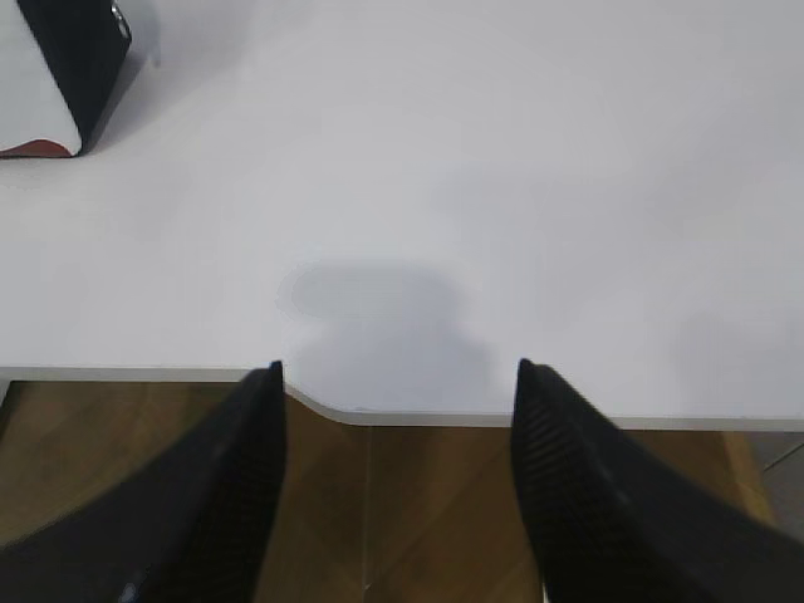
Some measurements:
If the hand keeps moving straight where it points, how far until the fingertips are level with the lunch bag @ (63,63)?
12.7 inches.
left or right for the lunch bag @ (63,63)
Left.
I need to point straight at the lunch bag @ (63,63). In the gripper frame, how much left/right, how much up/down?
8.1 inches left, 1.4 inches up.
